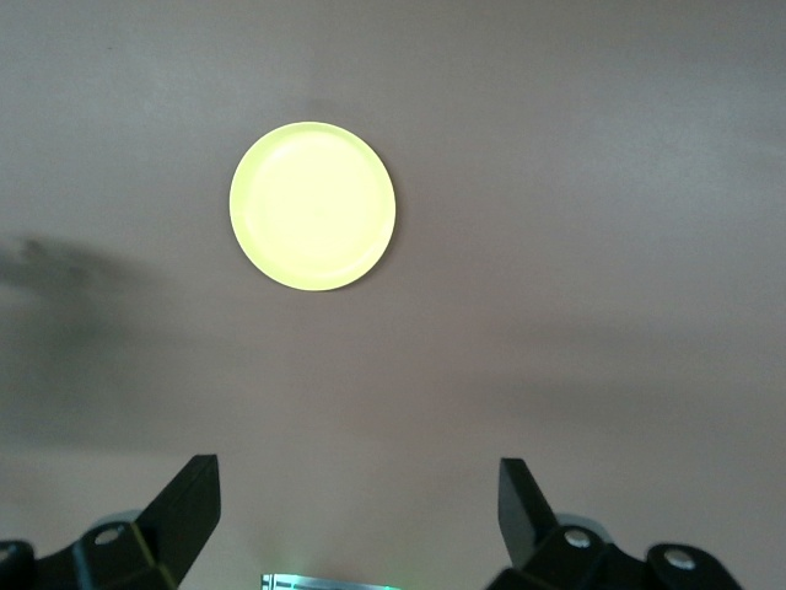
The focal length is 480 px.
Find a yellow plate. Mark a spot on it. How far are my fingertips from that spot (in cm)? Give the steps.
Where the fingertips would meet: at (364, 470), depth ≈ 16.4 cm
Yellow plate: at (315, 205), depth ≈ 53.8 cm
Ahead = object depth - fingertip depth = 53.8 - 16.4 = 37.4 cm
Right of the fingertips ≈ -8.1 cm
Down from the fingertips ≈ -16.3 cm
Straight-line distance = sqrt(ahead^2 + right^2 + down^2) = sqrt(37.4^2 + (-8.1)^2 + (-16.3)^2) = 41.6 cm
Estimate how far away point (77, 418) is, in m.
0.61
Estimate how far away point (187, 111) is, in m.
0.52
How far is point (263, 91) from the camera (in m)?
0.51
